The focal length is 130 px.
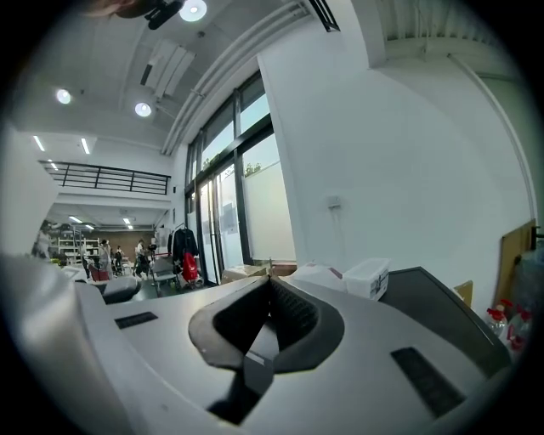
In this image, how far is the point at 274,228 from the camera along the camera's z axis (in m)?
1.579

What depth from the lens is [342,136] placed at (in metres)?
0.827

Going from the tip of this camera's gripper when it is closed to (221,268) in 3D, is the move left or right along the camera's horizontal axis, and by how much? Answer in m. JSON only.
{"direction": "left", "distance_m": 0.890}

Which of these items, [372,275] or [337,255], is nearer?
[372,275]

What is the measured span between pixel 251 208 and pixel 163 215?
476.5 centimetres

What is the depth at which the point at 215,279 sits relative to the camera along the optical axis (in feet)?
7.637

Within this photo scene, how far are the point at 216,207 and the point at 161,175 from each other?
3.429m

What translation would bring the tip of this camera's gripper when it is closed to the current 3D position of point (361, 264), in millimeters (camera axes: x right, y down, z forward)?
(276, 100, 213)

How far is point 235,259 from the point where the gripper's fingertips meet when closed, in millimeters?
2085

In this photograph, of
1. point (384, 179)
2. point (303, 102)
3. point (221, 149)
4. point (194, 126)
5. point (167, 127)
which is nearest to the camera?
point (384, 179)

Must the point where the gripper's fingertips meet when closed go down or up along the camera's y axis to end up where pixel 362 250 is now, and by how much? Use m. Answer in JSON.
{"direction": "down", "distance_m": 0.202}

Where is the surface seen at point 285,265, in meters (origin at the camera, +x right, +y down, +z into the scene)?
(0.168, 0.618, 1.443)

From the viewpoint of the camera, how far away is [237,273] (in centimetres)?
125.4

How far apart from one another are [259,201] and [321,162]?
1004 millimetres

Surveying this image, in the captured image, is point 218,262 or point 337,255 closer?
point 337,255

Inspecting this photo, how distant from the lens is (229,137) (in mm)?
2310

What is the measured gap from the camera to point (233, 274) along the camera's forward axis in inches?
50.37

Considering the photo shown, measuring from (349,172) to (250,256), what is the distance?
1558mm

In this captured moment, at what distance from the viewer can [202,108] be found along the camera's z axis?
103.70 inches

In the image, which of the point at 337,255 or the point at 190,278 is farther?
the point at 190,278

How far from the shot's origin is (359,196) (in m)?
0.779

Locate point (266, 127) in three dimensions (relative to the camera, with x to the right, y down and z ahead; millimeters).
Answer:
(-63, -1210, 1626)

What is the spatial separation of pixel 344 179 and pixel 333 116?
56.0cm

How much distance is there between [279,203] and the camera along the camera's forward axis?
1.544m

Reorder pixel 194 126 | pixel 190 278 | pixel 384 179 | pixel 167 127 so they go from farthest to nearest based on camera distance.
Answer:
pixel 167 127 > pixel 194 126 > pixel 190 278 > pixel 384 179

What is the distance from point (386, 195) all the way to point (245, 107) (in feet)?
9.369

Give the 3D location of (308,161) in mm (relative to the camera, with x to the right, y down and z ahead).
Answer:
(314, -431, 995)
